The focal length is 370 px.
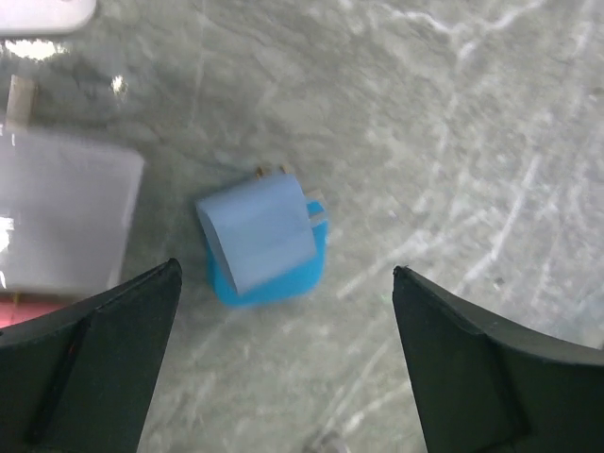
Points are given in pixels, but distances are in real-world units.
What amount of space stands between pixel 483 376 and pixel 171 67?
6.30 inches

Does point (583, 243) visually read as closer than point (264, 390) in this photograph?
No

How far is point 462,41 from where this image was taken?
0.237m

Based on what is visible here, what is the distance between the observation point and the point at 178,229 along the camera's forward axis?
182 millimetres

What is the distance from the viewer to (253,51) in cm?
17.3

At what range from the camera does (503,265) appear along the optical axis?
1.153 feet

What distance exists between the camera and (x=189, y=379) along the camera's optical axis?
21.3cm

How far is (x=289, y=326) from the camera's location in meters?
0.239

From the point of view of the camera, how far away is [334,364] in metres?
0.273

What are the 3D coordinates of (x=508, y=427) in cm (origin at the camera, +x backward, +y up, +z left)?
(-6.8, -3.7, -3.8)

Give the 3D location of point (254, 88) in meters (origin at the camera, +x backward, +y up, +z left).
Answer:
(-0.179, 0.068, 0.023)

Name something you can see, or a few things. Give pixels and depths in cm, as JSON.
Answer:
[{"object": "blue plug", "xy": [265, 241], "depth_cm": 15.8}]

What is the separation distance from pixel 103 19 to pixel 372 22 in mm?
133

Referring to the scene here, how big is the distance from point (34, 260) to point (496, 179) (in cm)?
31.7

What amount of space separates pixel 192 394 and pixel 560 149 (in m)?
0.370

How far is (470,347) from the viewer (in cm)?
8.2

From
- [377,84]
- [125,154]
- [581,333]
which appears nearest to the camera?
[125,154]
